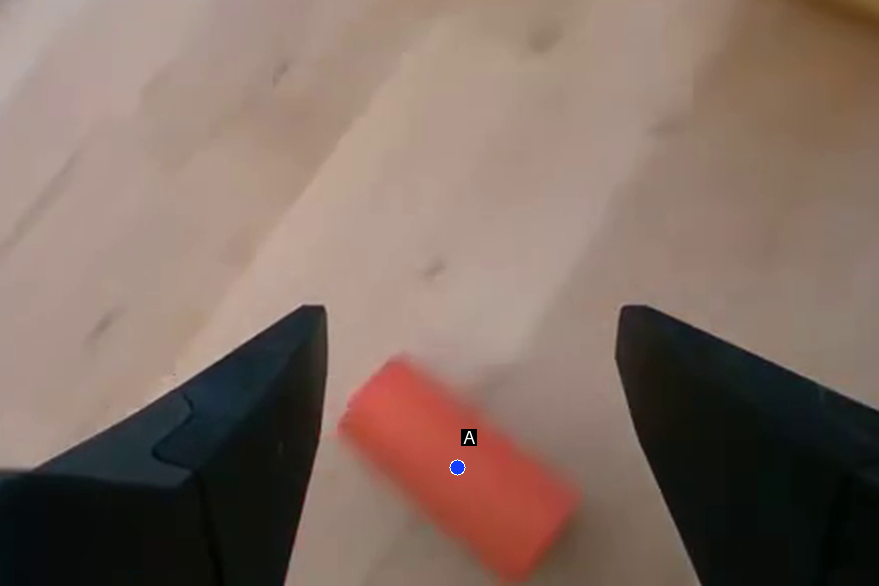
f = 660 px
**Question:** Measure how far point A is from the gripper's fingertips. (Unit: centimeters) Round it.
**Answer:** 6 cm

